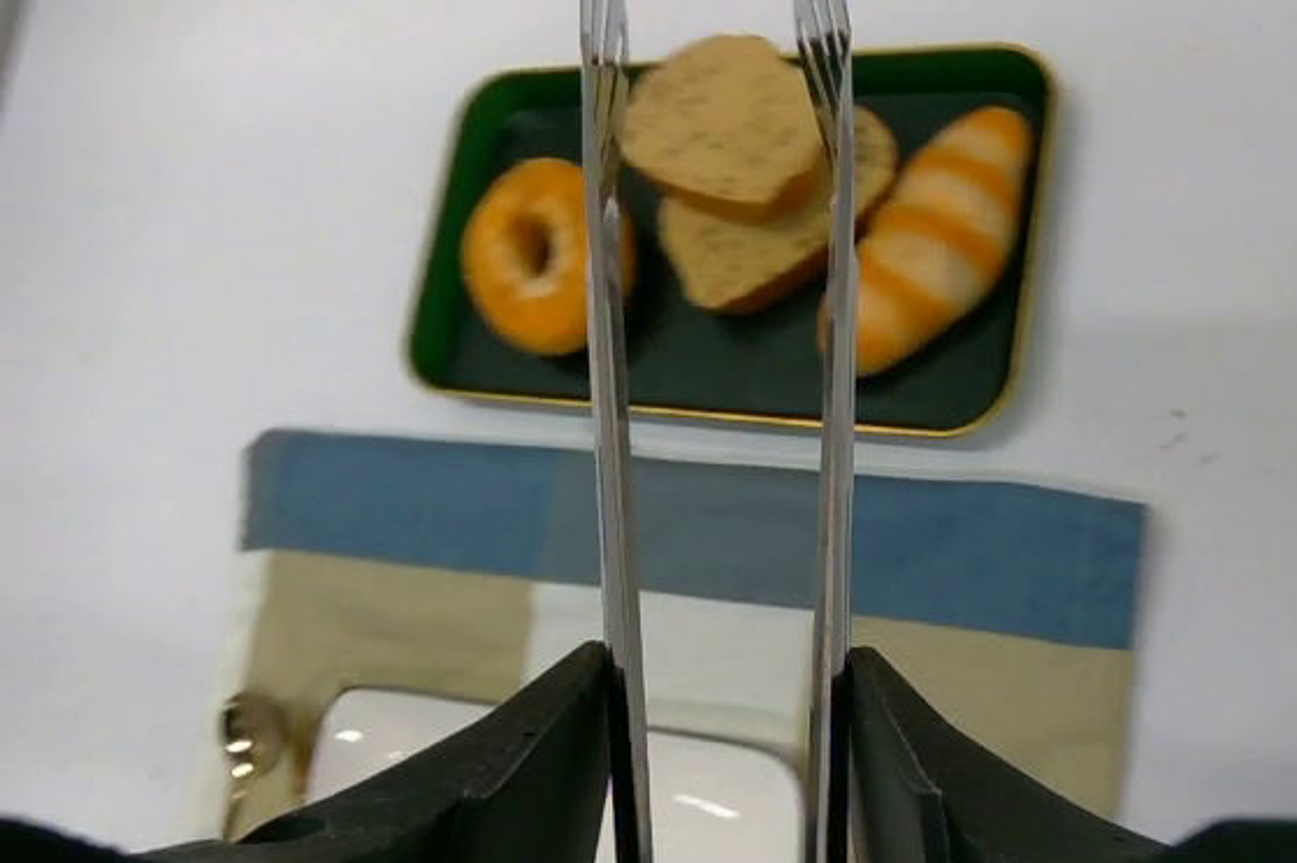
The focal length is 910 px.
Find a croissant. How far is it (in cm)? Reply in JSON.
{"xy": [936, 249], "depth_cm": 37.5}
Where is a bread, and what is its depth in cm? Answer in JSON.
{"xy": [720, 121], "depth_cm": 40.2}
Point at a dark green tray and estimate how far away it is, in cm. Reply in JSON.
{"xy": [699, 365], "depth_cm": 43.7}
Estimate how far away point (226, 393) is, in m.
0.54
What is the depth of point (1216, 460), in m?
0.36
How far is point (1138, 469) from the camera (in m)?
0.37
